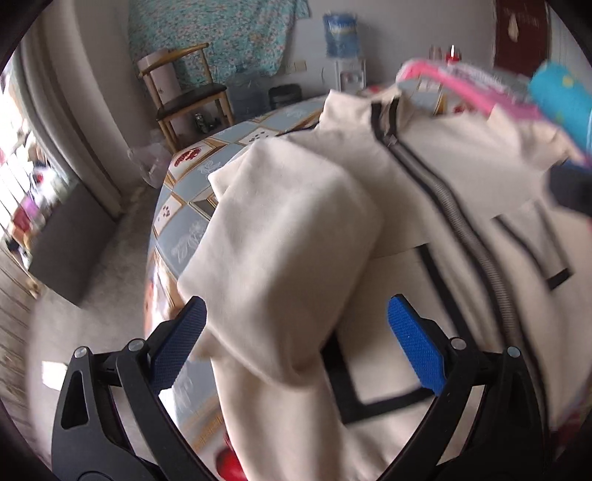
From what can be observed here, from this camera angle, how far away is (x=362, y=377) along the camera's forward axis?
0.132 meters

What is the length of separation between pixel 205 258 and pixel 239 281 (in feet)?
0.141

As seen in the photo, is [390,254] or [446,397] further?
[390,254]

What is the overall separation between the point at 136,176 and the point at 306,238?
1601 mm

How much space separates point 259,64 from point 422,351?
189.2cm

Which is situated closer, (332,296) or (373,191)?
(332,296)

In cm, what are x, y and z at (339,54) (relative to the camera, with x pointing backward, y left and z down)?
(-125.8, -30.7, -133.7)

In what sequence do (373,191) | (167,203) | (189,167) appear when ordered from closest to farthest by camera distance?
(373,191) < (167,203) < (189,167)

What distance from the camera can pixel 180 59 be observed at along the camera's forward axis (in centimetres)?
112.4

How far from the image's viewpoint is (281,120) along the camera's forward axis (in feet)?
1.316

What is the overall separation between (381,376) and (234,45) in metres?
1.921

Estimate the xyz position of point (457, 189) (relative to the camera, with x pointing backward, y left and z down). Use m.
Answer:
(-0.219, -0.192, -0.055)

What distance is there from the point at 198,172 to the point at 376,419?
1.250 feet

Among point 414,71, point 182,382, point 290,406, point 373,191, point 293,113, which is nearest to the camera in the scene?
point 290,406

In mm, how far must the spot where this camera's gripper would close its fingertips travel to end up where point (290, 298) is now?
6

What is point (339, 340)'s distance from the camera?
0.152m

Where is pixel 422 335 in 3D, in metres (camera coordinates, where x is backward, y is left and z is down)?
(-0.071, -0.048, 0.038)

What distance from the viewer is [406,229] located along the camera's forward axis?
0.200m

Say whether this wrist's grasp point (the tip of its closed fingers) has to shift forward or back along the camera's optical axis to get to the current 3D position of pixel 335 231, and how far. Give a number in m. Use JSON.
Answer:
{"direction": "forward", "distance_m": 0.034}

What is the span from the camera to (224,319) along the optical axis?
12.0 centimetres

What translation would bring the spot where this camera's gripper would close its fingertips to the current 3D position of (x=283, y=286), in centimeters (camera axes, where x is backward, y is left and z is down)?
(-0.2, 0.8, -0.4)

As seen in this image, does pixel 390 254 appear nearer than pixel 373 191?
Yes

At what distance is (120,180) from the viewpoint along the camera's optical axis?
3.964ft

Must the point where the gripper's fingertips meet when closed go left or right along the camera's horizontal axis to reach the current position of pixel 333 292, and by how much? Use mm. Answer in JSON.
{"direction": "right", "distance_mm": 25}

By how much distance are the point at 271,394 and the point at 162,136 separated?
1667mm

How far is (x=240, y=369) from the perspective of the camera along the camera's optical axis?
0.473ft

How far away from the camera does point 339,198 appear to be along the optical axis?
176 millimetres
